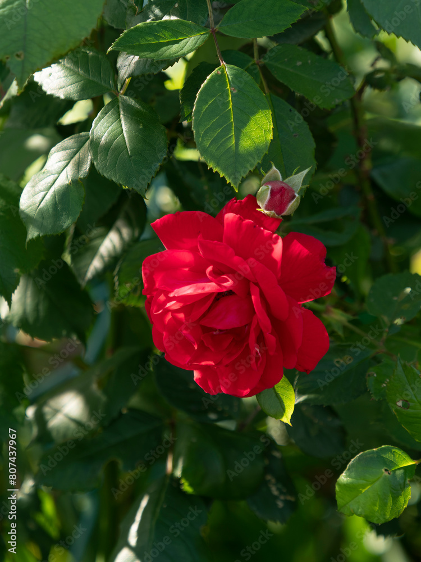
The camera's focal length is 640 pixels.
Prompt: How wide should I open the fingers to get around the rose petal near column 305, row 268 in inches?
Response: 1

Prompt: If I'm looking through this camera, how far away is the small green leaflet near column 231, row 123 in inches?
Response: 10

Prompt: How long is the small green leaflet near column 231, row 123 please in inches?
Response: 2

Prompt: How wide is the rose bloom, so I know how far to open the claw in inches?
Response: 3

